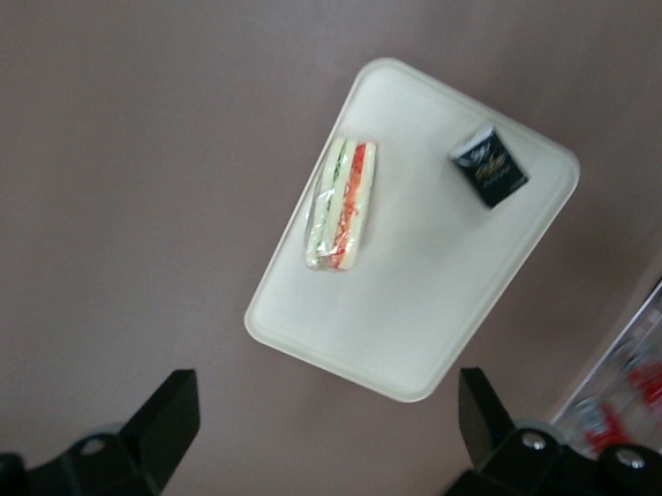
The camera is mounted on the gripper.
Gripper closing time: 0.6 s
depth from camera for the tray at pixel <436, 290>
21.3 inches

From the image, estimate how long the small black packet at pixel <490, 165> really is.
2.8 inches

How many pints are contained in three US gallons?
24 US pints

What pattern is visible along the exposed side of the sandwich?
It shows lengthwise stripes of pale bread alternating with a green-flecked layer and a red-orange layer.

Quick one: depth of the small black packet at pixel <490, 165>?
17.9 inches

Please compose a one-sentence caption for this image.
Two packaged items rest on a tilted tray, viewed from above by a gripper-mounted camera.

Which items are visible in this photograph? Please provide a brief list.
Tray, wrapped sandwich, black packet, gripper jaws, clear bin with red-and-silver items, tabletop

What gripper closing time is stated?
0.6 s

